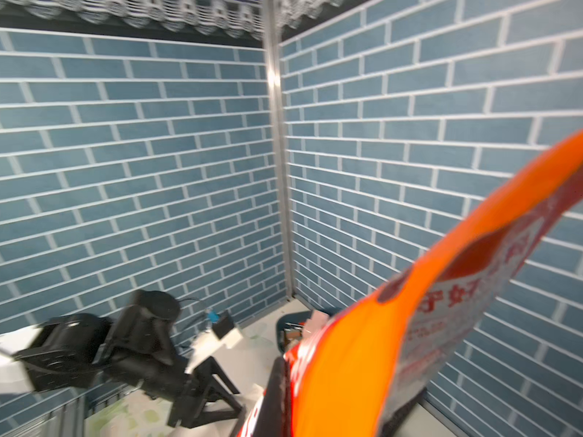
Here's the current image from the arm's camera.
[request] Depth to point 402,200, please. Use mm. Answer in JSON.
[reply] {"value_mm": 550}
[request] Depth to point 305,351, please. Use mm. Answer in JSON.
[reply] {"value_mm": 82}
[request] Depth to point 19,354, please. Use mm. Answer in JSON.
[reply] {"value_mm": 269}
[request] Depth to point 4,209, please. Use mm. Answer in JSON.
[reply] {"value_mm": 482}
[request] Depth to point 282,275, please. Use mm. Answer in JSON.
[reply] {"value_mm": 1018}
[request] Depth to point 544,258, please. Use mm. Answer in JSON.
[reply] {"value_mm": 387}
